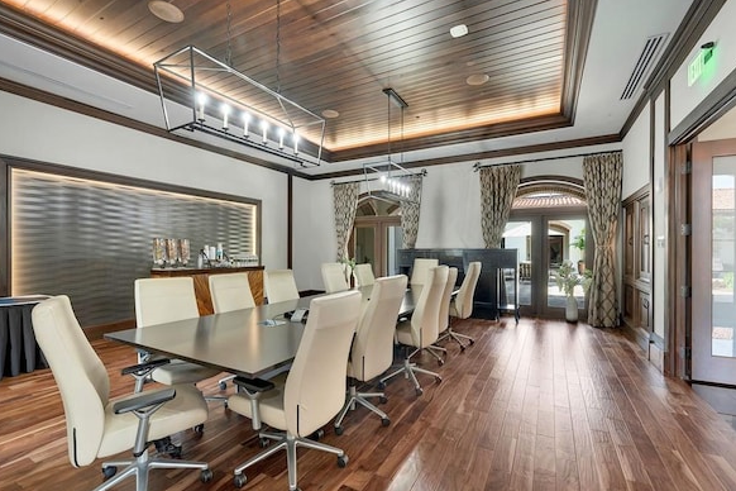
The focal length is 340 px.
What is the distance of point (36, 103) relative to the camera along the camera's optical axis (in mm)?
4103

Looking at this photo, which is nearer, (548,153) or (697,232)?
(697,232)

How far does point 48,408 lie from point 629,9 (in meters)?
5.43

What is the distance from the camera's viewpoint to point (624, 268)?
5.27m

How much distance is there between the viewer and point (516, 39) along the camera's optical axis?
3250 millimetres

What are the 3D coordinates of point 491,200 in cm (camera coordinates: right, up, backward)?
(227, 81, -620)

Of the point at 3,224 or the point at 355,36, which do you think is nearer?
the point at 355,36

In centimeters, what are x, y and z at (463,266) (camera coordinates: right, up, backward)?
(177, -39, -623)

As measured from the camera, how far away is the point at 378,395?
2.75 metres

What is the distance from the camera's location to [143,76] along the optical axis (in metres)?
3.90

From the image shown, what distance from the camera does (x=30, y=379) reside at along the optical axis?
341 cm

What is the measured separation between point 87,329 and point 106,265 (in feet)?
2.83

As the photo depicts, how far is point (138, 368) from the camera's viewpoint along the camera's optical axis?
75.1 inches

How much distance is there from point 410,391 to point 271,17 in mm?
3500

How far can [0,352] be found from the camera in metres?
3.38

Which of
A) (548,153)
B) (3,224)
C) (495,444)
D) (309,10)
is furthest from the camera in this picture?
(548,153)

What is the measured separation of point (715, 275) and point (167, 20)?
5468 mm

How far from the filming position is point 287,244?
772cm

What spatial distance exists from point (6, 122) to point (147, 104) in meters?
1.36

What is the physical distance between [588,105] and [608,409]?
3572 millimetres

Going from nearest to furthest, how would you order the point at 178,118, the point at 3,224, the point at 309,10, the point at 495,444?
1. the point at 495,444
2. the point at 309,10
3. the point at 3,224
4. the point at 178,118

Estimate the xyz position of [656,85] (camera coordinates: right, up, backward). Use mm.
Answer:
(3053, 1682, -3556)

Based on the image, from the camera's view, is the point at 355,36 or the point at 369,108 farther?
the point at 369,108
